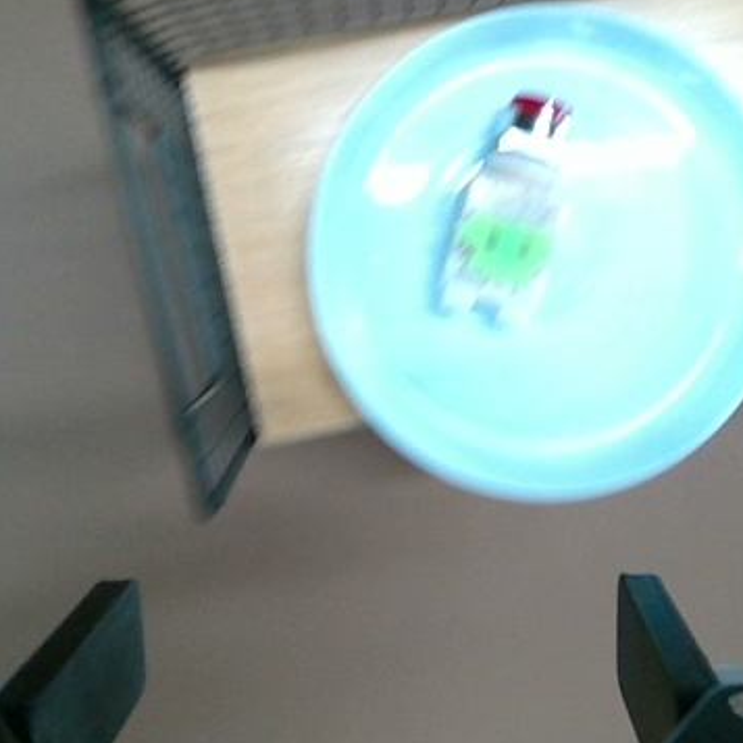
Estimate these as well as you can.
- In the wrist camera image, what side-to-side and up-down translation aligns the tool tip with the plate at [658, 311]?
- Right: 98mm, up: 40mm.
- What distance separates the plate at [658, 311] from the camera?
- ~318mm.
